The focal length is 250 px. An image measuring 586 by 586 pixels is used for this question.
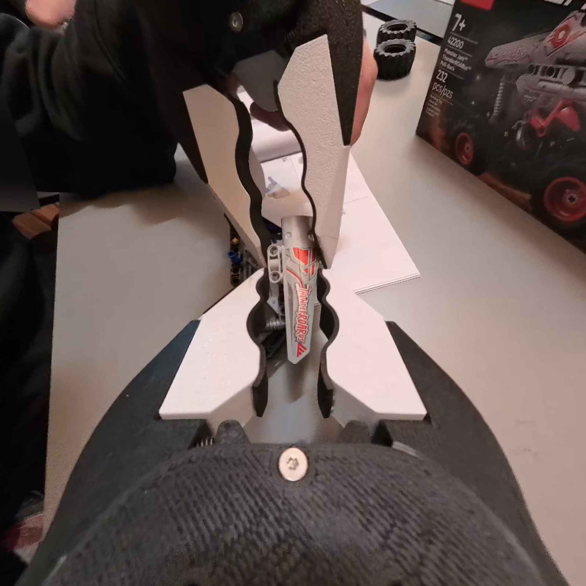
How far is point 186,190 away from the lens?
0.29m

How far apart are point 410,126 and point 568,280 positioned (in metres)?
0.23

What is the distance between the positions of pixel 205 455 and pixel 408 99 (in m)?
0.42

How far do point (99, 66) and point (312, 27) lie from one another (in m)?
0.22

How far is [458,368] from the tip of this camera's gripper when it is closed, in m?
0.13

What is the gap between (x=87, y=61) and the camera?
0.21 metres

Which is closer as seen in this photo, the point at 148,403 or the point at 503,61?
the point at 148,403

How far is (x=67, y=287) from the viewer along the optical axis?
0.24m

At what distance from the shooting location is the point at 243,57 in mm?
115

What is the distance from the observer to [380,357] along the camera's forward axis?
7.9cm

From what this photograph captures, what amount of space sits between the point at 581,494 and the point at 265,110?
0.934 ft

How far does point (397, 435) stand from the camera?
0.06 metres

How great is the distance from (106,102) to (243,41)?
0.20m

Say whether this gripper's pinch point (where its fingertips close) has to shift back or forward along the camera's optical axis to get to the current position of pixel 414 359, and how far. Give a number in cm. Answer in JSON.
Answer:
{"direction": "back", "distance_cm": 7.5}

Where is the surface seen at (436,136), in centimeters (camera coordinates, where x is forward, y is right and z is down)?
(26.1, 15.3, -16.7)

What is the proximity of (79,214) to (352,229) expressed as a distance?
32.1cm

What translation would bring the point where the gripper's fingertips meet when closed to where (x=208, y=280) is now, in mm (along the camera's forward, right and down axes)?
(73, -78, 3)

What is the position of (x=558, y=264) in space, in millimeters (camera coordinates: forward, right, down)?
(191, 206, -22)

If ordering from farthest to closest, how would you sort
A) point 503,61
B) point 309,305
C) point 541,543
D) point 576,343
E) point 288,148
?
point 288,148
point 503,61
point 576,343
point 309,305
point 541,543

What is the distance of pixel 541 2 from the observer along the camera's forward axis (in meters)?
0.15

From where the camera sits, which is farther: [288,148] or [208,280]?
[288,148]

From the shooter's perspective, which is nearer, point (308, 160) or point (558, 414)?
point (308, 160)

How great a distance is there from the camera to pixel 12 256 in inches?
10.41

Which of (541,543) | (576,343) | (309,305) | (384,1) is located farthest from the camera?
(384,1)

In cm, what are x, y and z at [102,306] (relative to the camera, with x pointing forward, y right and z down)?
(22.7, -17.6, 1.3)

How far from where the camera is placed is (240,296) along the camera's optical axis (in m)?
0.11

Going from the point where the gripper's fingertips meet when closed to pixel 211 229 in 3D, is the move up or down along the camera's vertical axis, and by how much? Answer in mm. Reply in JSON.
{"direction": "up", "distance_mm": 51}
